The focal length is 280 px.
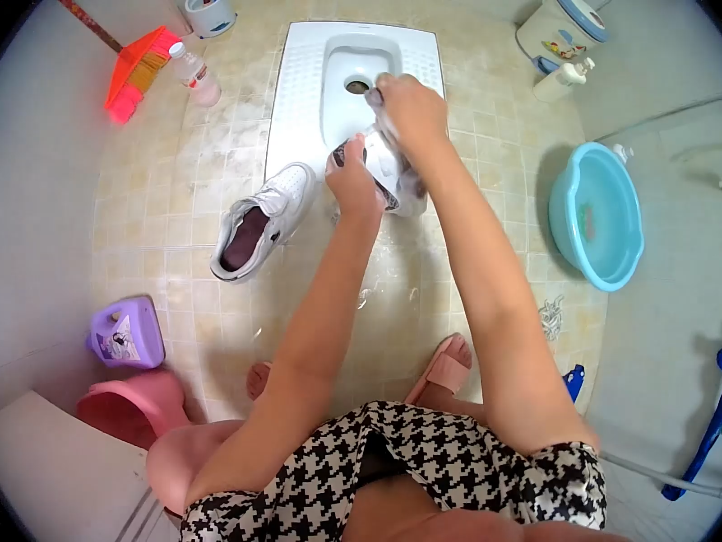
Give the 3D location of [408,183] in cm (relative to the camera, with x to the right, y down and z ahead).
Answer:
(5.9, -11.1, 33.6)

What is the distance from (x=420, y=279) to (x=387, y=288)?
8.0cm

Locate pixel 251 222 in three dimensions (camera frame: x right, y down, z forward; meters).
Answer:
(-0.216, -0.095, 0.509)

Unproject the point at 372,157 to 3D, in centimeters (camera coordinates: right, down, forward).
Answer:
(1.4, -14.0, 32.4)

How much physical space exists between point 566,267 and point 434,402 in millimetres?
536

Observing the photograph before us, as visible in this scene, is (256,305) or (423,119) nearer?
(423,119)

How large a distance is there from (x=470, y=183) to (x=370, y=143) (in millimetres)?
133

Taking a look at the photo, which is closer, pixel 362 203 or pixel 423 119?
pixel 423 119

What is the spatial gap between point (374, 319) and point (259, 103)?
575 mm

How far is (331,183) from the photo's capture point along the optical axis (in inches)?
13.03

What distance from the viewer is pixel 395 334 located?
1.952ft

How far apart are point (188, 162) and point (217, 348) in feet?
1.445

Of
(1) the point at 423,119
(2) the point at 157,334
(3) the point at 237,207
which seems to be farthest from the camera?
(2) the point at 157,334

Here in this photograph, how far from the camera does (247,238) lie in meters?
0.513

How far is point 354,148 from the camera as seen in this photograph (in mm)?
306

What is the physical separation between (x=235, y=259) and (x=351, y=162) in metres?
0.326

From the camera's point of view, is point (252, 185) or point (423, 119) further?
point (252, 185)

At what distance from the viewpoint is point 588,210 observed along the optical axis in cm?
56.5

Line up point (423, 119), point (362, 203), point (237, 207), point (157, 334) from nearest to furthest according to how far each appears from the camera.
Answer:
point (423, 119) → point (362, 203) → point (237, 207) → point (157, 334)

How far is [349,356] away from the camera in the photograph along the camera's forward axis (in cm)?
59.2

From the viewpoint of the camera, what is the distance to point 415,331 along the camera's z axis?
608 millimetres

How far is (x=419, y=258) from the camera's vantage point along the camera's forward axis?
613mm

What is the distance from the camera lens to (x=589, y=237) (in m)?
0.565
